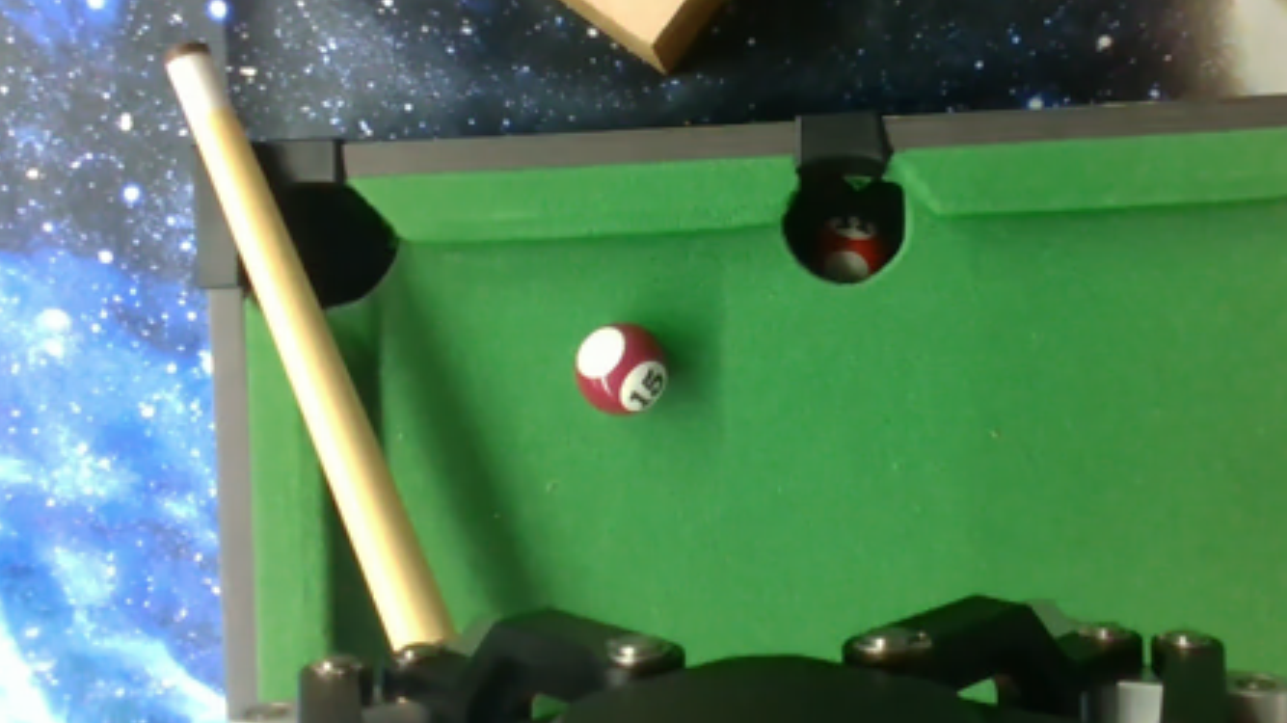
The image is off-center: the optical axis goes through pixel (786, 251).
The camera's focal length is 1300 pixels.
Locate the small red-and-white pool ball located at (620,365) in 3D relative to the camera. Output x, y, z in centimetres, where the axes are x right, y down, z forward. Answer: -4.3, 3.0, 33.8
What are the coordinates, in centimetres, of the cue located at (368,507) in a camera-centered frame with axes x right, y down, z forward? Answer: -10.5, 6.4, 32.8
